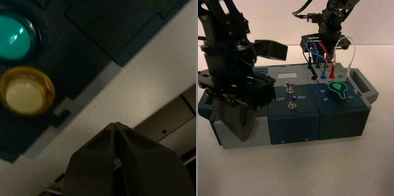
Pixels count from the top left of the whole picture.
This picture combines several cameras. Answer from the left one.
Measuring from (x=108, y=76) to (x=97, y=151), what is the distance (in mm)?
56

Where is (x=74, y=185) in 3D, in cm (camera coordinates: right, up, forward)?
(-0.9, -3.4, 6.9)

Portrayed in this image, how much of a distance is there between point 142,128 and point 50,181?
192 millimetres

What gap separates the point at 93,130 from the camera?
254 mm

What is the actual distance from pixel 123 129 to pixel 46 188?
25.0 centimetres

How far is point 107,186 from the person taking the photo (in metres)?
0.068

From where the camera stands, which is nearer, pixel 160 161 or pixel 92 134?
pixel 160 161

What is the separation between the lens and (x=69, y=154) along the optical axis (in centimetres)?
27.1

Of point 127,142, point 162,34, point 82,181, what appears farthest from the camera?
point 162,34

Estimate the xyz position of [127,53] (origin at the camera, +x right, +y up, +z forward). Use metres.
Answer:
(0.020, 0.030, 0.119)

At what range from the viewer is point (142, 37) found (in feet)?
0.377

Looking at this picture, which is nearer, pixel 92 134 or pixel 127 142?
pixel 127 142

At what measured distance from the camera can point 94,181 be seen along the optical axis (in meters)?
0.069

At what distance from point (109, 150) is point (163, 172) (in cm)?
2.9

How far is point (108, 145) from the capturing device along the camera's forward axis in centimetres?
9.5

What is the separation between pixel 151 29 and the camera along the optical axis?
0.113 metres

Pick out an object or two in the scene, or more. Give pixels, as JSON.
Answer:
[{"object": "yellow round button", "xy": [25, 91]}]

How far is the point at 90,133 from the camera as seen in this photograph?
256 mm
